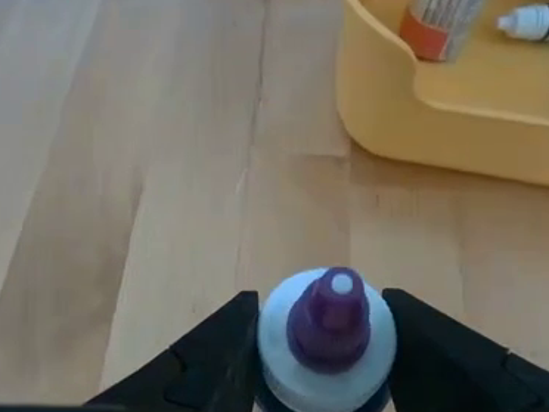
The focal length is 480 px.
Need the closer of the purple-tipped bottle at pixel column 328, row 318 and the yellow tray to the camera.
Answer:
the purple-tipped bottle
